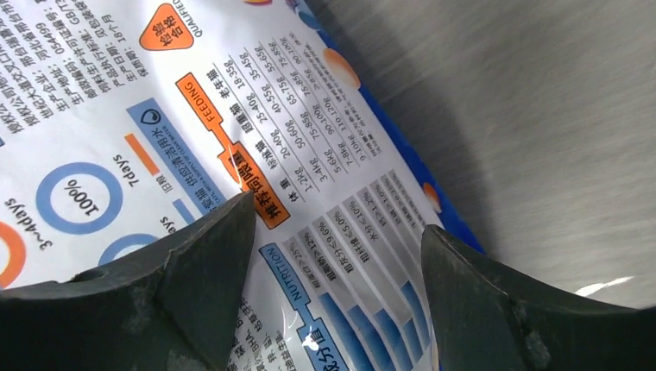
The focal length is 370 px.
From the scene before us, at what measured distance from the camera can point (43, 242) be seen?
120 millimetres

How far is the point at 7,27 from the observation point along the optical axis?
0.136 m

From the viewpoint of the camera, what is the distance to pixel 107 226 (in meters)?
0.125

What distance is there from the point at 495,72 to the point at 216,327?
168 mm

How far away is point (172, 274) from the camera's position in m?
0.085

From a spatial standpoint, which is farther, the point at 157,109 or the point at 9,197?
the point at 157,109

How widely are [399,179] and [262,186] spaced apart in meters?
0.062

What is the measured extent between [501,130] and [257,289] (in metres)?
0.144

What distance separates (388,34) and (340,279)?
0.144 meters

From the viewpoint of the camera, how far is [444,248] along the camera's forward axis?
11.5cm

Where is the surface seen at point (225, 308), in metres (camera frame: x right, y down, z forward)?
(-0.033, 0.039, 0.120)

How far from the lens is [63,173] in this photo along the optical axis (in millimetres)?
126

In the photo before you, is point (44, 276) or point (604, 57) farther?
point (604, 57)

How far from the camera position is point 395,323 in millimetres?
139

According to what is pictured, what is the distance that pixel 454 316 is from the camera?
0.100 meters

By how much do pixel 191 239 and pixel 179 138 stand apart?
56 mm

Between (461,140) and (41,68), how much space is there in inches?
7.45

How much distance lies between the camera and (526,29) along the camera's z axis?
167 millimetres

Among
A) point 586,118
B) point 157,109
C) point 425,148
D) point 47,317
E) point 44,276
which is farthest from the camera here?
point 425,148

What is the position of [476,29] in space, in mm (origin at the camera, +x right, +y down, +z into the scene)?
(73, -77, 181)

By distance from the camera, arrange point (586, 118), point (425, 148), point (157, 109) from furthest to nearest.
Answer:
point (425, 148) > point (586, 118) > point (157, 109)

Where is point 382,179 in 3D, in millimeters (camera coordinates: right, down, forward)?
(24, -3, 161)

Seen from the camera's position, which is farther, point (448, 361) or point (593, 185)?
point (593, 185)
